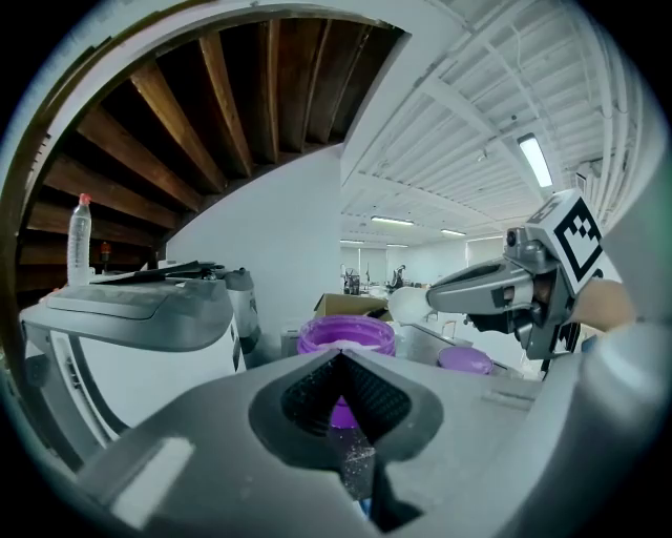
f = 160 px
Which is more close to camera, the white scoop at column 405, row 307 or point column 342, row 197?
From the camera's viewpoint, the closer of the white scoop at column 405, row 307 and point column 342, row 197 is the white scoop at column 405, row 307.
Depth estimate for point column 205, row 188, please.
The estimated depth of point column 205, row 188 from the camera is 0.98 meters.
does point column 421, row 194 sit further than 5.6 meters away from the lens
No
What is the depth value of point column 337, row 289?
The range from the camera to point column 337, row 289 is 1.57 meters.
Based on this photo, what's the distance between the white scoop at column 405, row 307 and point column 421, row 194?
The straight-line distance between the white scoop at column 405, row 307 and point column 421, row 194 is 3.18 meters.
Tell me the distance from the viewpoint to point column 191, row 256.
The z-distance from the camera to point column 191, row 256 is 1.10 meters.
